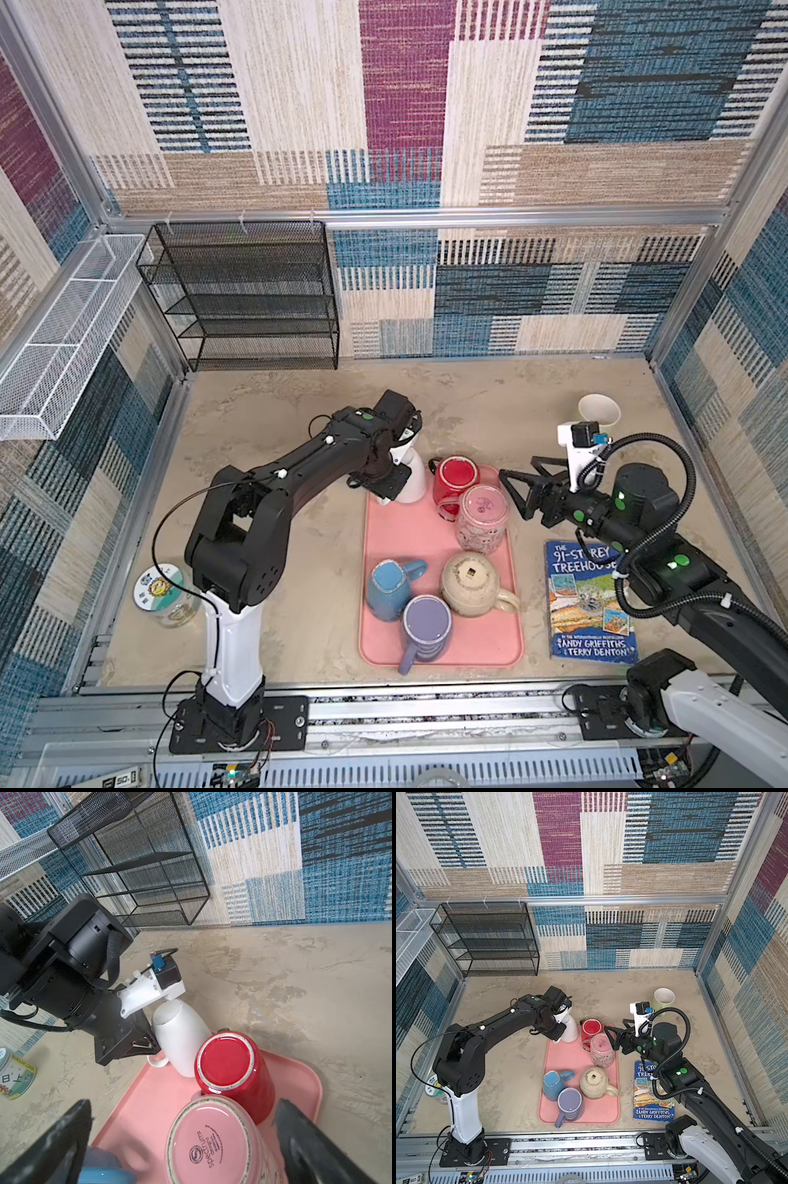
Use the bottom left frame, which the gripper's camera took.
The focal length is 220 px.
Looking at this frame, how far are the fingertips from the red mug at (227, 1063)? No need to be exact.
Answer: My estimate: 7 inches.
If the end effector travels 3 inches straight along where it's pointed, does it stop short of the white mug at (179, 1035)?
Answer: yes
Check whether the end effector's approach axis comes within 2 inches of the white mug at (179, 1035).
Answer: no
